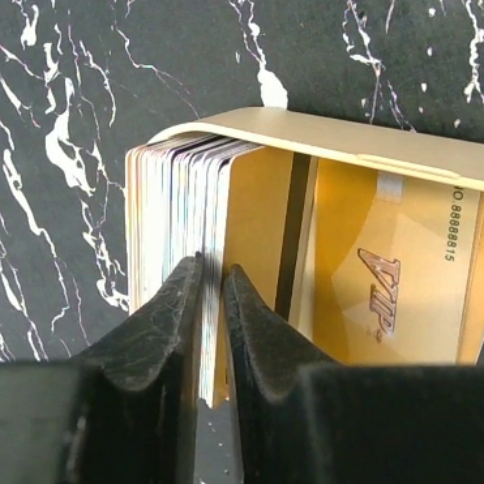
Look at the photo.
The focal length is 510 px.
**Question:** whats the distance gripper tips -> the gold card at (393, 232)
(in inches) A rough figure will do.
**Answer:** 2 inches

